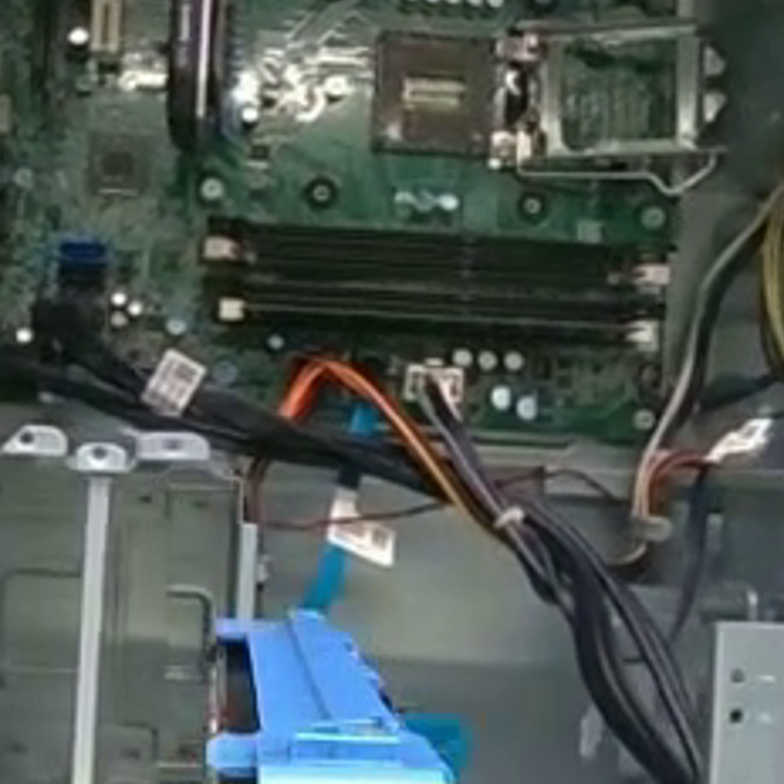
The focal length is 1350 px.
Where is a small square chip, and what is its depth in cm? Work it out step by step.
Pixel: (434, 86)
Edge pixels: (434, 35), (434, 153)
Size in pixels = 153 − 35 = 118 px
True size ≈ 4.2 cm
Distance = focal length × true size ÷ size in pixels = 1350 × 4.2 ÷ 118 = 48.1 cm
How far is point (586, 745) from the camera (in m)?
0.431
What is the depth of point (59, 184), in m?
0.471
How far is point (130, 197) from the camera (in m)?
0.470
